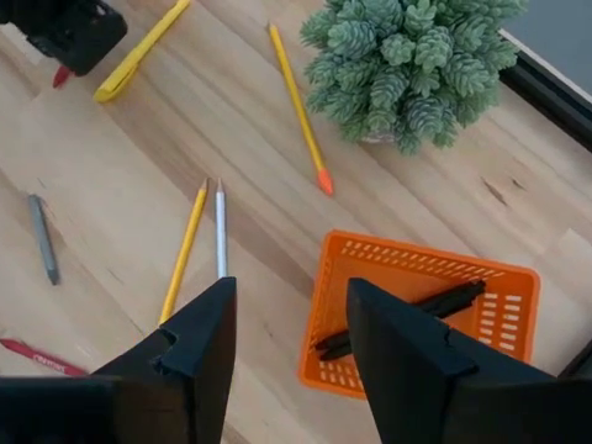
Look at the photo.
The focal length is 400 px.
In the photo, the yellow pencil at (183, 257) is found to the left of the gripper.
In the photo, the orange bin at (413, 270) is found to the right of the gripper.
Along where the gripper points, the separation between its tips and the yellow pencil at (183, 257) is 22.7 centimeters.
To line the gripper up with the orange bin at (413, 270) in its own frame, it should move 12.0 centimeters to the right and 9.9 centimeters down.
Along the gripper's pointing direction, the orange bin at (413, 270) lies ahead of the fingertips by 20.5 centimeters.
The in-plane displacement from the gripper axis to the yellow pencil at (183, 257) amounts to 7.8 centimeters to the left and 9.6 centimeters down.
